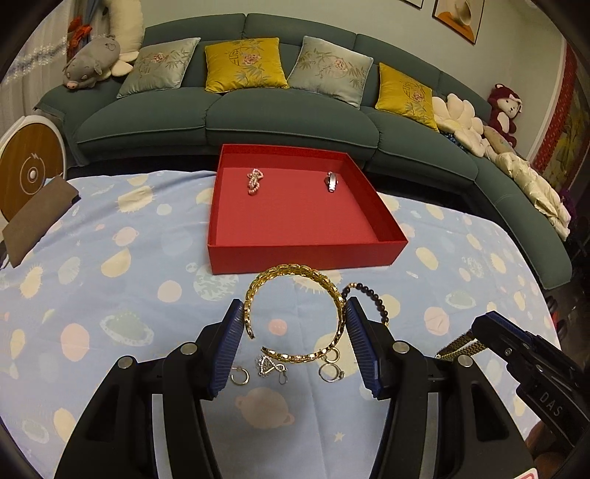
* **pixel (236, 312) observed depth:** 0.107m
* **estimated depth of pixel (381, 181):** 1.192m
* **less depth (pixel (264, 62) vs pixel (304, 385)):** Pixel (304, 385)
* **straight-line distance pixel (264, 62) to pixel (236, 312):** 1.251m
* **lens-to-pixel (313, 88) distance:** 0.992m
* **pixel (398, 119) or pixel (305, 347) nearer camera:** Pixel (305, 347)
